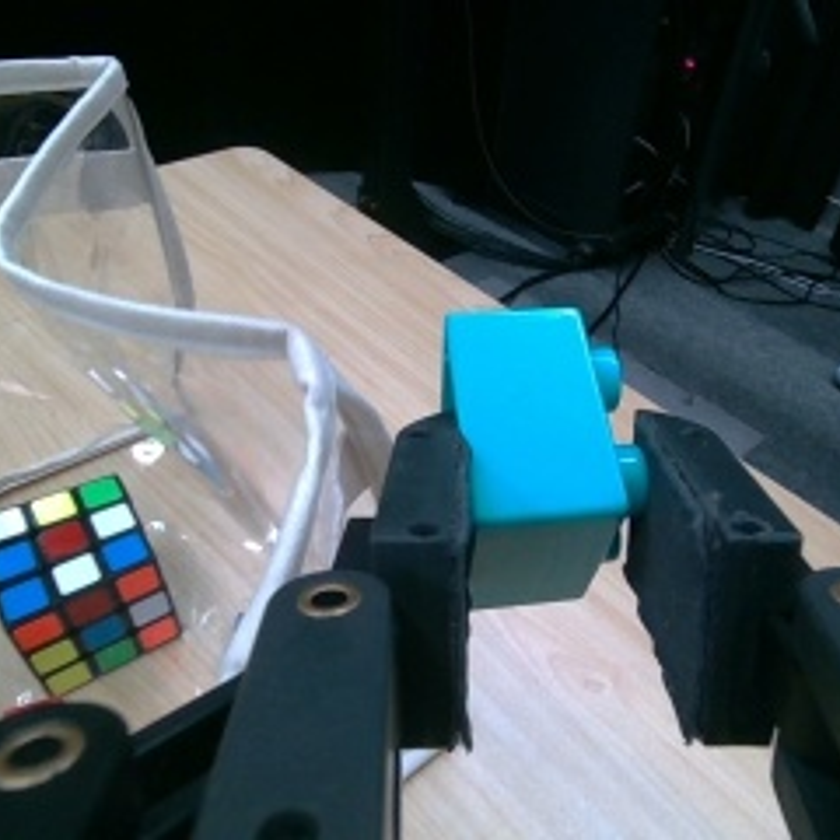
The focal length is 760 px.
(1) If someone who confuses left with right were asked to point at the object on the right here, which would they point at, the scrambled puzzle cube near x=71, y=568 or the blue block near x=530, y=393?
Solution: The scrambled puzzle cube.
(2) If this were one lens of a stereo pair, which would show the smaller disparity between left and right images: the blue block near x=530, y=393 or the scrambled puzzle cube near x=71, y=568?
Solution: The scrambled puzzle cube.
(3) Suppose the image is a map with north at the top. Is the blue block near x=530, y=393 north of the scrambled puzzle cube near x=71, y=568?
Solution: Yes.
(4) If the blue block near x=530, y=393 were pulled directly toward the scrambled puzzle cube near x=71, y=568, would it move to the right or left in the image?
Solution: Left.
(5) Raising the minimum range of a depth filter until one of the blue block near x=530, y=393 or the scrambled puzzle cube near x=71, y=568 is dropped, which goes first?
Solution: The blue block.
